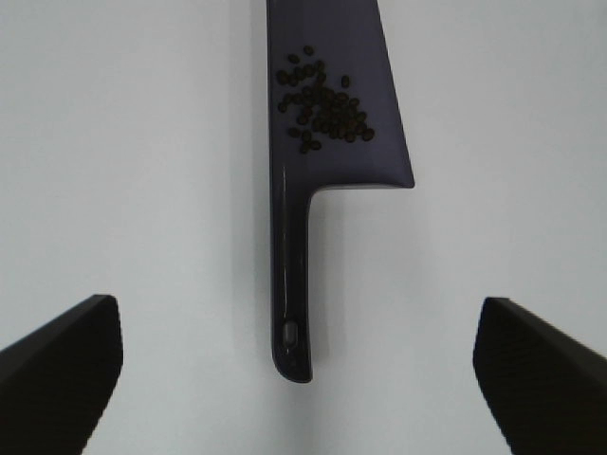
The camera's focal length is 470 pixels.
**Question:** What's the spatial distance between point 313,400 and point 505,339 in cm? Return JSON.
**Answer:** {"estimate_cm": 29.3}

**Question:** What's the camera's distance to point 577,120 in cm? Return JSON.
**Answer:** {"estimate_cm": 41.2}

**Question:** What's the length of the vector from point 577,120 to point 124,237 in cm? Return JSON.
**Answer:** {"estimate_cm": 39.4}

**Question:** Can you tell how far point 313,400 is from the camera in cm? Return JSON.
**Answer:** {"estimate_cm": 37.1}

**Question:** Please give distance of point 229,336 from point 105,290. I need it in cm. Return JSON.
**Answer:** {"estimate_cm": 10.3}

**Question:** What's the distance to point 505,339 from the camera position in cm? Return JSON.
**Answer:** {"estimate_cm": 10.7}

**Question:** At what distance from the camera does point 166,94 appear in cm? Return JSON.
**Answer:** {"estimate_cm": 38.3}

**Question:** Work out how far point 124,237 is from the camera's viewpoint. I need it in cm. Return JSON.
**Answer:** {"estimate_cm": 37.1}

